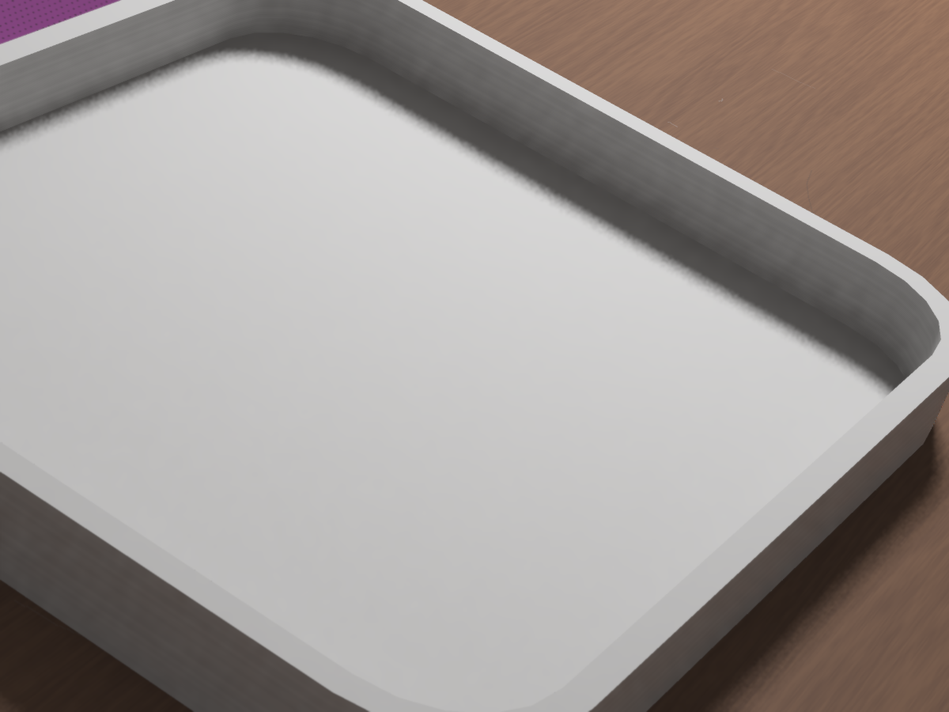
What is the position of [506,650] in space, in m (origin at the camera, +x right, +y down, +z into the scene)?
(0.007, 0.061, 0.528)

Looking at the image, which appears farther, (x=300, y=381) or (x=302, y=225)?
(x=302, y=225)

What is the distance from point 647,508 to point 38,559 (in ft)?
0.498

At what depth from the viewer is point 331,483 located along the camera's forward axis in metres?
0.559

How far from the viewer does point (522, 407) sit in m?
0.606

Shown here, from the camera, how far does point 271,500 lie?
21.59 inches

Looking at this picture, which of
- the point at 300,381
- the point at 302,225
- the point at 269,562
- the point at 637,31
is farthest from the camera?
the point at 637,31

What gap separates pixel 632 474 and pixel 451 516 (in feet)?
0.178

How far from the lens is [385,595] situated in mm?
532

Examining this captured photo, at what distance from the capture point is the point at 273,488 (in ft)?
1.811

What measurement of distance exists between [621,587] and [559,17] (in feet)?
0.954

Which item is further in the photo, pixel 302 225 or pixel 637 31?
pixel 637 31

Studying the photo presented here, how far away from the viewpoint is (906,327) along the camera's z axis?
2.194 feet

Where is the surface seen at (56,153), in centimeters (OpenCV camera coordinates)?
(-10.5, -5.1, 64.3)

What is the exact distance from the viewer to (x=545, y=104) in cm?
70.9

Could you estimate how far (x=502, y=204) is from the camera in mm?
685

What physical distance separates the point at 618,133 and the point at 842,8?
0.202 m

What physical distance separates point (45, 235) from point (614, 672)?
19.3 centimetres

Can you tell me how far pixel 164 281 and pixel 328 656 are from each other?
0.132m

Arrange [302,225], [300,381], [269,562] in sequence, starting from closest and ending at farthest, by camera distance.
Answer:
[269,562] → [300,381] → [302,225]

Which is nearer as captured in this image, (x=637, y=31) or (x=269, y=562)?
(x=269, y=562)

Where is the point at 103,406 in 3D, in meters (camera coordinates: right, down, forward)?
(-0.081, 0.011, 0.560)

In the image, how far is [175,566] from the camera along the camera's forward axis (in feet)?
1.599
